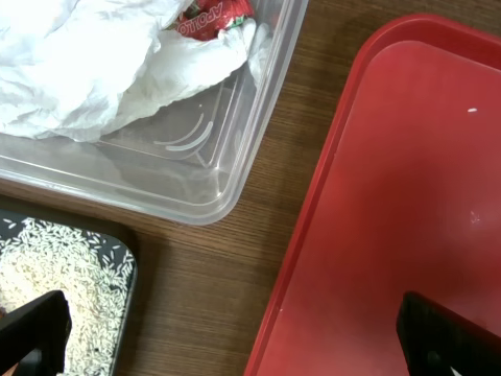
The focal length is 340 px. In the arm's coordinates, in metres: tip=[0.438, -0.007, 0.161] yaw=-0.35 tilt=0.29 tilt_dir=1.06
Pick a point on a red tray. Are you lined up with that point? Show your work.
Red tray: at (434, 218)
Where the gripper would land: (224, 195)
Offset right in the image ≈ 0.170 m
Offset up in the image ≈ -0.019 m
Image right, in the arm's axes = (cos(yaw), sin(yaw)) = (cos(-0.35), sin(-0.35)) = (0.939, -0.343)
Image up, in the arm's axes = (-sin(yaw), cos(yaw)) = (0.343, 0.939)
Move = offset right × image right + offset up × image up = 0.170 × (0.939, -0.343) + (-0.019) × (0.343, 0.939) = (0.153, -0.076) m
Target = tip + move = (0.438, -0.007) + (0.153, -0.076) = (0.591, -0.083) m
Length of the move = √(0.153² + (-0.076)²) = 0.171 m
Lined up (within 0.02 m)? 0.171 ≥ 0.02, so no
